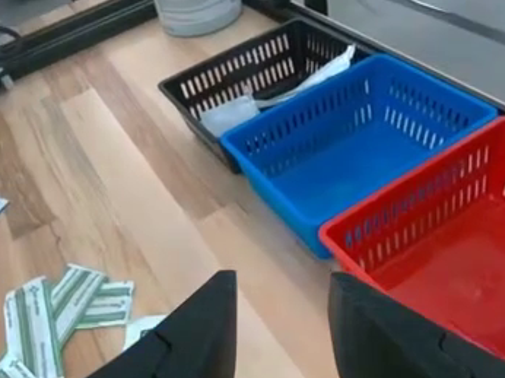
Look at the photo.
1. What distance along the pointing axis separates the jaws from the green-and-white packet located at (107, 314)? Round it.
7 in.
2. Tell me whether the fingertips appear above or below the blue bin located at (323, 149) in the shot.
Below.
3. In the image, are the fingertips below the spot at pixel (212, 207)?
Yes.
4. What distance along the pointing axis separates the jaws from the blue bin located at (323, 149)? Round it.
11 in.
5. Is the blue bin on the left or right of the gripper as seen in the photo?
Right.
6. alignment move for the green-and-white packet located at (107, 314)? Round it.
4 in left and 5 in down.
